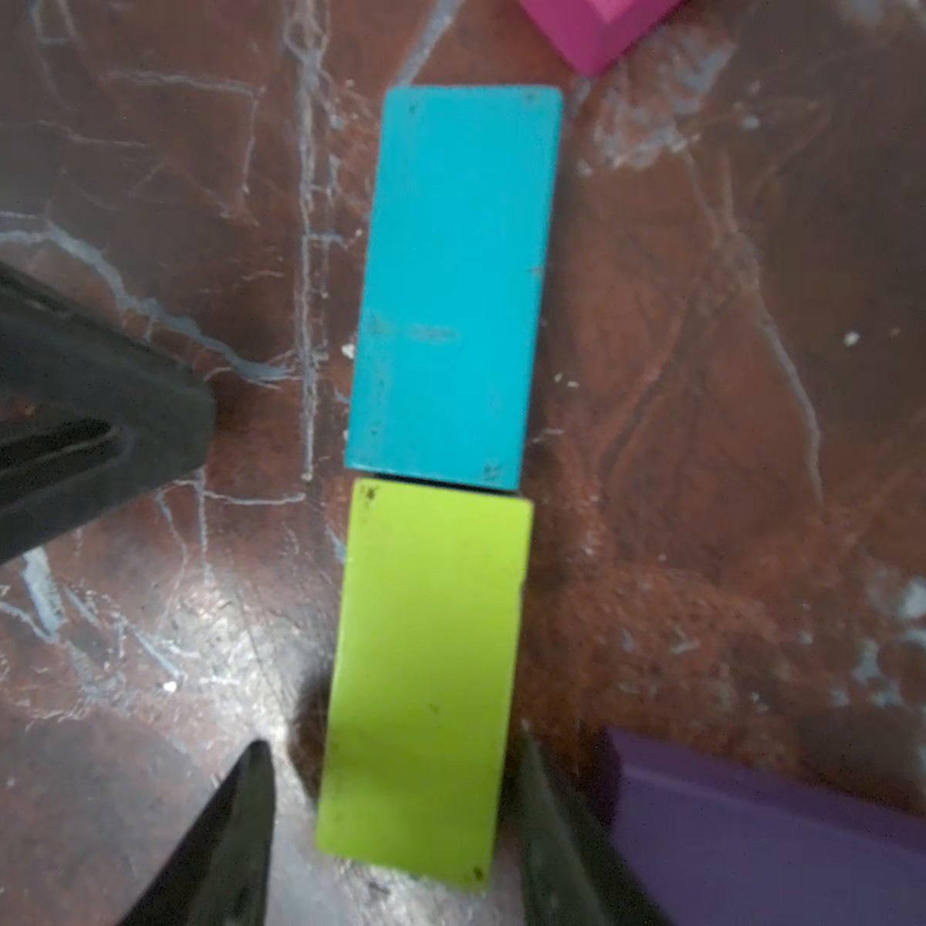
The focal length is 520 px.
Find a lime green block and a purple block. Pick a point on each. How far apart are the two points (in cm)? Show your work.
Lime green block: pixel (435, 545), depth ≈ 8.5 cm
Purple block: pixel (744, 846), depth ≈ 7.9 cm
Difference in the image plane ≈ 6.2 cm
Depth difference = 8.5 − 7.9 = 0.6 cm
Distance = √(difference in the image plane² + depth difference²) = √(6.2² + 0.6²) = 6.2 cm
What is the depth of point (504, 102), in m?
0.084
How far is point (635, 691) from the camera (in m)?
0.094
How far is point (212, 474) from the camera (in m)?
0.107
